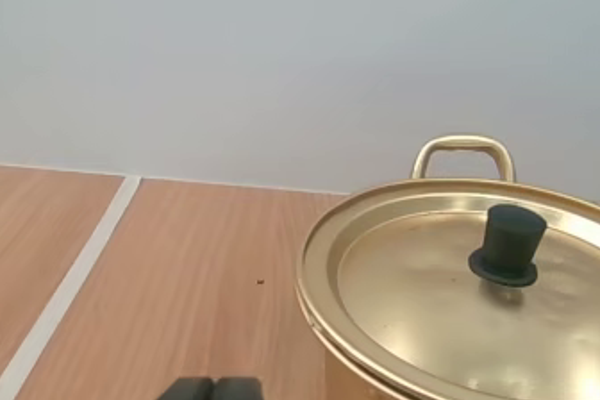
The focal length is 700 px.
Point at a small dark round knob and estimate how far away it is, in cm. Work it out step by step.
Position in the image: (502, 261)
Edge pixels: (498, 283), (520, 208)
Span in pixels = √((520 − 498)² + (283 − 208)²) = 78 px
Physical span ≈ 3.1 cm
Depth = focal length × physical span ÷ span in pixels = 700 × 3.1 ÷ 78 = 27.8 cm
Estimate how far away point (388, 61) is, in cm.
45.0
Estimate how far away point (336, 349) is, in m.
0.249
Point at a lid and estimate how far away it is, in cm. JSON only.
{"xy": [561, 302], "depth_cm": 26.5}
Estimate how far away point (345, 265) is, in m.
0.293
